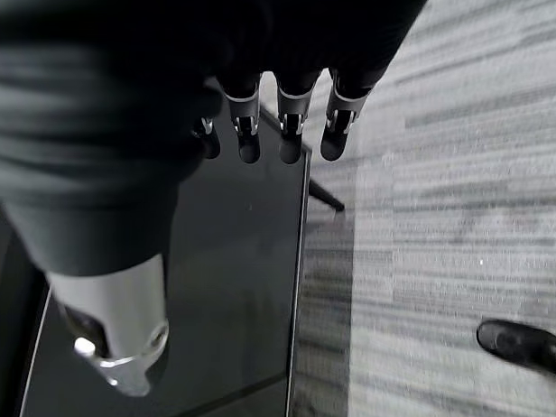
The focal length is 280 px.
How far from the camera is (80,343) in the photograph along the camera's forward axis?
0.222 feet

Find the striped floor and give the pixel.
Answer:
(461, 220)

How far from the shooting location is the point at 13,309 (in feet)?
0.58

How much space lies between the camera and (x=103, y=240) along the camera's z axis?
0.06 metres

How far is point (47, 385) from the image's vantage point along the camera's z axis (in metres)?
0.19

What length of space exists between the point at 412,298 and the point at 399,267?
6.3 cm

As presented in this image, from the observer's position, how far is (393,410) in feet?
1.73

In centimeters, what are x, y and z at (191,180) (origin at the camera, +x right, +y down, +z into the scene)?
(-9.2, -2.9, 30.0)

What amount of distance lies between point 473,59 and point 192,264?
0.70 meters

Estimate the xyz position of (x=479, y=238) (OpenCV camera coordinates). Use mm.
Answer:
(367, 56, 532)

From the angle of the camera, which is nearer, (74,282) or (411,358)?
(74,282)

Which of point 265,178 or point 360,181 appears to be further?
point 360,181

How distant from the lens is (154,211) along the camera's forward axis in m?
0.07

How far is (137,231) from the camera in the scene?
6.5cm

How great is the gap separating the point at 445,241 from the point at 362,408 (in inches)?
14.50

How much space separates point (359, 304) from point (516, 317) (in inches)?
10.17

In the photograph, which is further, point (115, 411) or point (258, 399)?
point (258, 399)

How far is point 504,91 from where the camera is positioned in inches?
22.80
